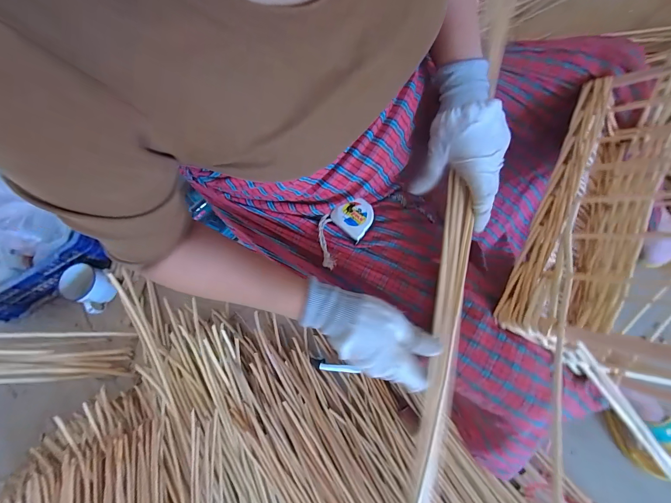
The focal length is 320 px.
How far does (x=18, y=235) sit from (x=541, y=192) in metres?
1.118

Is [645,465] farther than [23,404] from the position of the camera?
No

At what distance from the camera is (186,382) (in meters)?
0.702

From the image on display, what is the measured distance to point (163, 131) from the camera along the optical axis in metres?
0.197

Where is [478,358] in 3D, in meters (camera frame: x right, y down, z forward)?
(0.170, 0.128, 0.382)

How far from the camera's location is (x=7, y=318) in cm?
82.5

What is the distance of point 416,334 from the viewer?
353mm

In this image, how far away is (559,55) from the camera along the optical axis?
488 mm

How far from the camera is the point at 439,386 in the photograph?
0.355 m

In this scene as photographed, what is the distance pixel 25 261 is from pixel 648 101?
1308mm

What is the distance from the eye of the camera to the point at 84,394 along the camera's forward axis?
74.0 cm

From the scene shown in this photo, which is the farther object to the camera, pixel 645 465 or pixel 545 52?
pixel 645 465

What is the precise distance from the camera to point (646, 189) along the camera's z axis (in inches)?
19.88

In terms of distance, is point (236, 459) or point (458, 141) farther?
point (236, 459)

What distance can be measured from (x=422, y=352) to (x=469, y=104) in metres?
0.287

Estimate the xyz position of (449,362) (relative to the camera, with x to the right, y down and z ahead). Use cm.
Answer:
(13.0, 12.6, 36.4)

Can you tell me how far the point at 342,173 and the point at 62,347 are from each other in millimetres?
775

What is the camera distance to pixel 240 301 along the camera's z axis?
0.333 meters

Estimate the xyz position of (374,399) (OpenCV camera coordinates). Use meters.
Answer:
(0.084, 0.320, 0.693)

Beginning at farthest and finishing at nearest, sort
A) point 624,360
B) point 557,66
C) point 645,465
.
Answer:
point 645,465 → point 557,66 → point 624,360

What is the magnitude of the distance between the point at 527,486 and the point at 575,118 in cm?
69.2

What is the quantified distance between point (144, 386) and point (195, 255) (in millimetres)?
579

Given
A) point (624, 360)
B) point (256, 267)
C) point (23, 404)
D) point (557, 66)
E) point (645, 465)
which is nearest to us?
point (256, 267)
